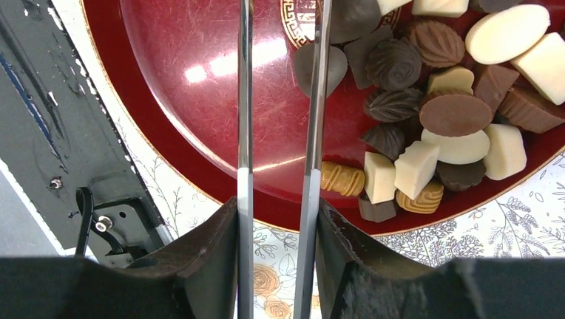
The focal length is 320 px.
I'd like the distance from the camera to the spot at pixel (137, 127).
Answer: About 21.5 centimetres.
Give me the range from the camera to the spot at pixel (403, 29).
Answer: About 18.1 centimetres.
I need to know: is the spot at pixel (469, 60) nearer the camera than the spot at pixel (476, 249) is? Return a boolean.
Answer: True
